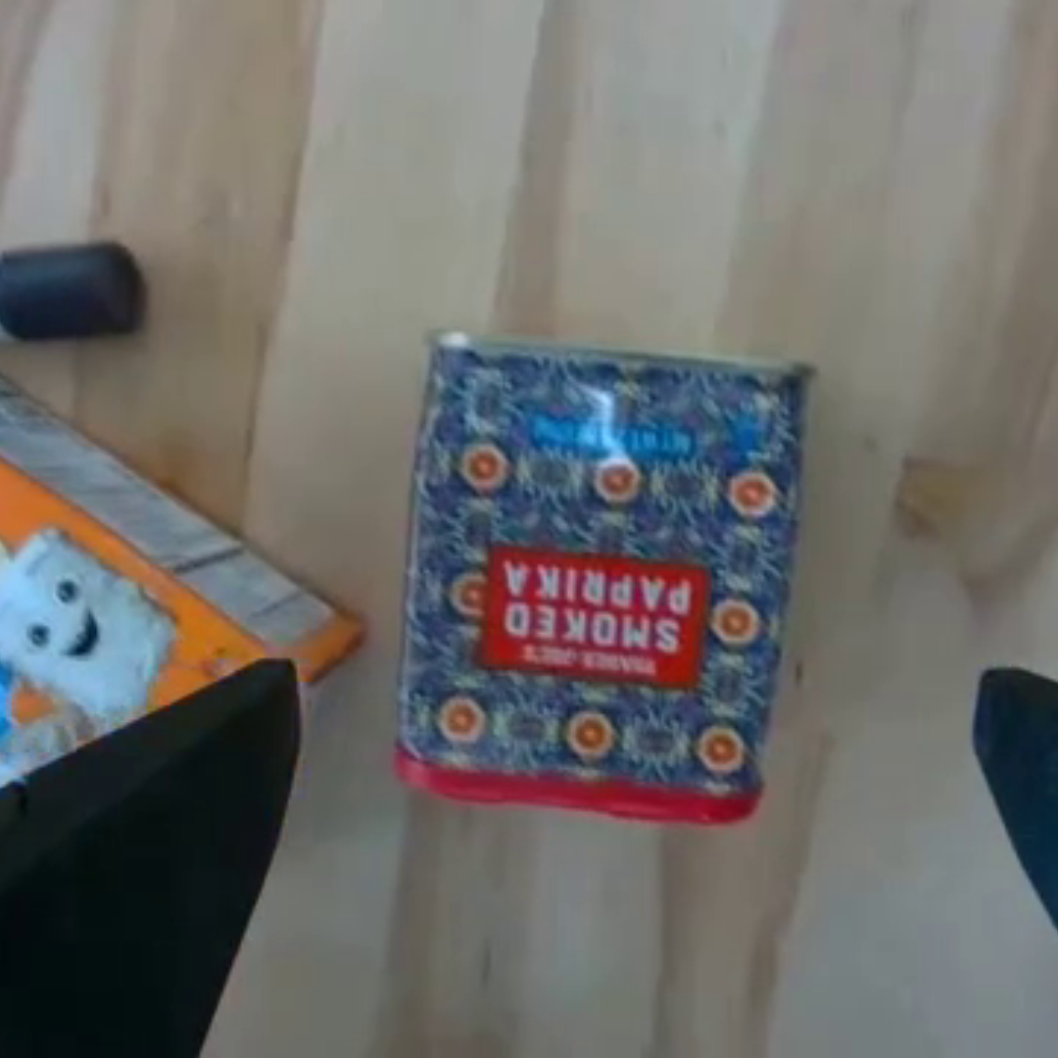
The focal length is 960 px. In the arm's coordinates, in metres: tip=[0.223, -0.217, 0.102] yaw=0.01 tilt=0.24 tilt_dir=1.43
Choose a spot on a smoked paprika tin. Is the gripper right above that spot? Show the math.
Smoked paprika tin: at (609, 459)
Spot straight below the gripper: (606, 618)
Gap right in the image ≈ 0.001 m
Gap up in the image ≈ 0.027 m
Image right, in the arm's axes = (cos(yaw), sin(yaw)) = (cos(0.01), sin(0.01)) = (1.000, 0.010)
Image up, in the arm's axes = (-sin(yaw), cos(yaw)) = (-0.010, 1.000)
Move = gap right · image right + gap up · image up = 0.001 · (1.000, 0.010) + 0.027 · (-0.010, 1.000) = (0.001, 0.027) m
Goal = tip + move = (0.223, -0.217) + (0.001, 0.027) = (0.224, -0.190) m
Distance to move = √(0.001² + 0.027²) = 0.027 m
Lined up (within 0.02 m)? 0.027 ≥ 0.02, so no
